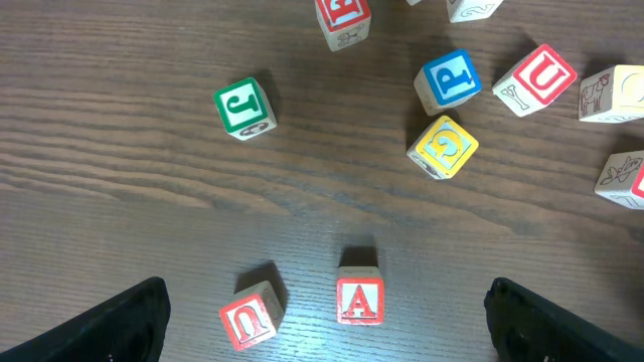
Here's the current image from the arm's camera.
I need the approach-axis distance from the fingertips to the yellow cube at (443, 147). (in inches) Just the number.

4.9

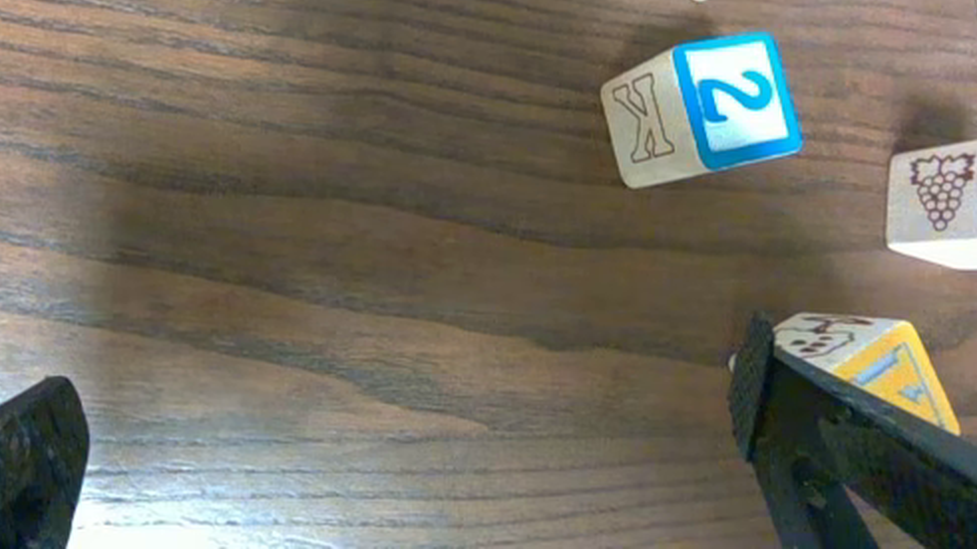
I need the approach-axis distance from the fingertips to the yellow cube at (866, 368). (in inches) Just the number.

1.8

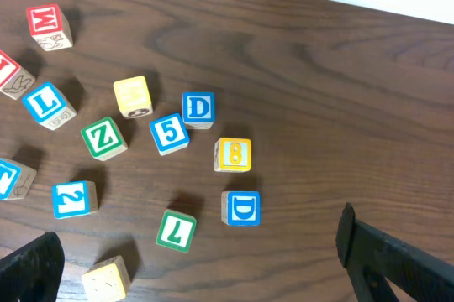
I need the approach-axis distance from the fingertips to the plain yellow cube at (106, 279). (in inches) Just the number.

3.6

